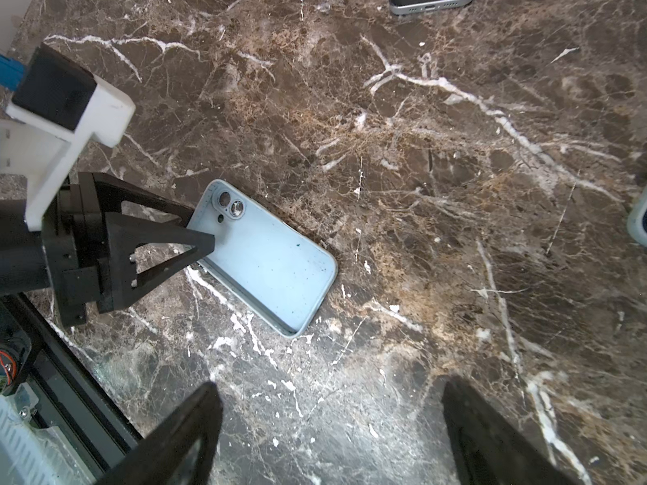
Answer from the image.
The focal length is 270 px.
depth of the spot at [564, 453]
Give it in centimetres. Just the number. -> 16
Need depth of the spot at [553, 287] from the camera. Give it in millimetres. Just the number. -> 174
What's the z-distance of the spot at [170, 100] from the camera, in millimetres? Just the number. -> 310
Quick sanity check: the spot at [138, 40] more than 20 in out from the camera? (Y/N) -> N
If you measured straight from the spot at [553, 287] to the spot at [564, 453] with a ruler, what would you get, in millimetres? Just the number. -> 95
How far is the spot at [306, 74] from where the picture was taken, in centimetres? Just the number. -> 26
